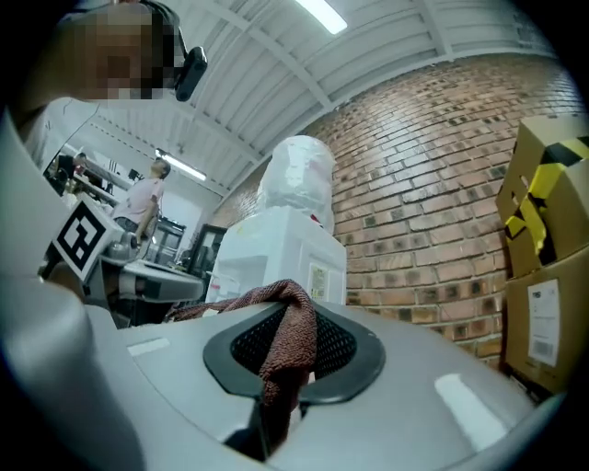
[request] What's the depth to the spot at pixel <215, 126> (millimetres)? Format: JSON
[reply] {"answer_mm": 1839}
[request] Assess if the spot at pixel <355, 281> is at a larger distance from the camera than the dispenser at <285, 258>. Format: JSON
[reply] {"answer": true}
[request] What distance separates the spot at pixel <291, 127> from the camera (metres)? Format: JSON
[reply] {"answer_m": 1.901}
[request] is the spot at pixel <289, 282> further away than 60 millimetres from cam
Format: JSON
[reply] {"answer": true}
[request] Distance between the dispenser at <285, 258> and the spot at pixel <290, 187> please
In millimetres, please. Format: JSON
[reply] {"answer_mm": 243}
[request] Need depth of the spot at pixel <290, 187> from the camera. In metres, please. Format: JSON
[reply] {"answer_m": 0.392}
